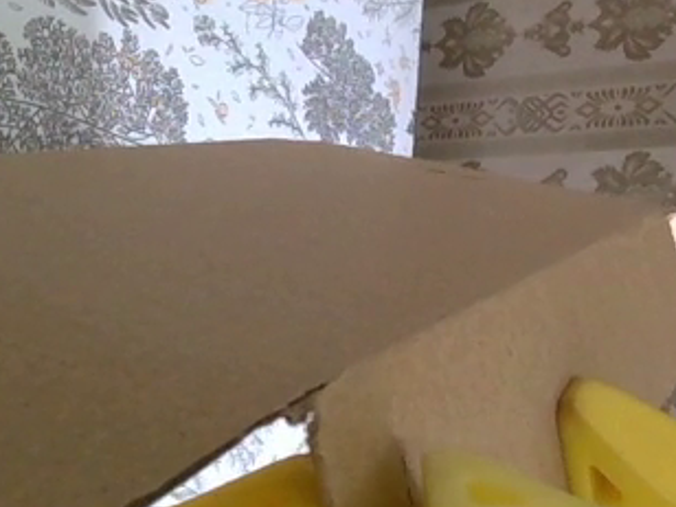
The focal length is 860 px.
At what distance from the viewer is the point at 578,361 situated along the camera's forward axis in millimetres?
149

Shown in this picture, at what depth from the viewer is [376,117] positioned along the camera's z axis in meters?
0.616

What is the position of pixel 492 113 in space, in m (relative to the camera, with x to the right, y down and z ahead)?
(0.128, -0.117, 0.698)

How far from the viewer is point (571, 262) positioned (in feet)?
0.493

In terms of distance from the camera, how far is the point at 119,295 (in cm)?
11.8

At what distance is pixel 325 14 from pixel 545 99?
0.213 meters

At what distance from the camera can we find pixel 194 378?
9.3 cm

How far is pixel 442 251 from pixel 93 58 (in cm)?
29.2

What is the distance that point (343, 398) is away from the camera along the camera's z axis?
0.300 ft

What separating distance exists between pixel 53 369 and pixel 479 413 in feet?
0.179

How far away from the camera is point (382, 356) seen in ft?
0.324

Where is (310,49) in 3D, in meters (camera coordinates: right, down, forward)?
(-0.017, -0.132, 0.543)

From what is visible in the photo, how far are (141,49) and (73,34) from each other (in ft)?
0.139

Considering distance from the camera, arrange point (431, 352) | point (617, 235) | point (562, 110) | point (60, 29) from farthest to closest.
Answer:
point (562, 110), point (60, 29), point (617, 235), point (431, 352)

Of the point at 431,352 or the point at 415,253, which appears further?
the point at 415,253

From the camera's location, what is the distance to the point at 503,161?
68.6 centimetres

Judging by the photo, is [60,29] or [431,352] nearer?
[431,352]

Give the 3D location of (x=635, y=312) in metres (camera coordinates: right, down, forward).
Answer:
(0.062, 0.012, 0.179)

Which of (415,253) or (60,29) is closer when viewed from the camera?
(415,253)

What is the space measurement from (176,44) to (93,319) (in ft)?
1.161

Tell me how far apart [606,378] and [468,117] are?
0.569 m

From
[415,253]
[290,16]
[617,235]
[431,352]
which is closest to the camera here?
[431,352]

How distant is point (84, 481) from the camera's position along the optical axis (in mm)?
75
